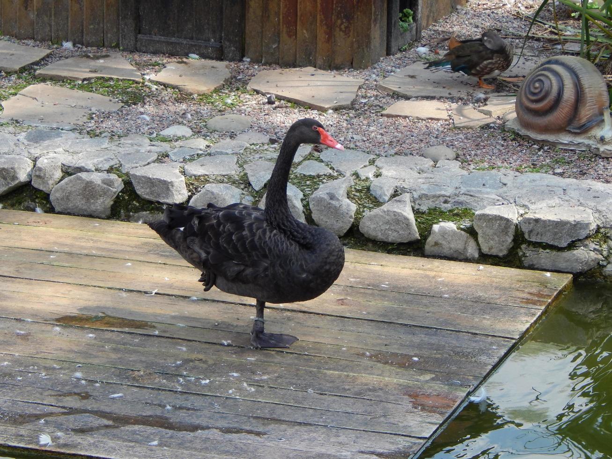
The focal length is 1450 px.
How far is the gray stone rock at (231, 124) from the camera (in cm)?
1132.0
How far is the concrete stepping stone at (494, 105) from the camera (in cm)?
1183.6
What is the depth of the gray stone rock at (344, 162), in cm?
1017.2
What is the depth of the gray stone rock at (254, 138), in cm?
1083.6
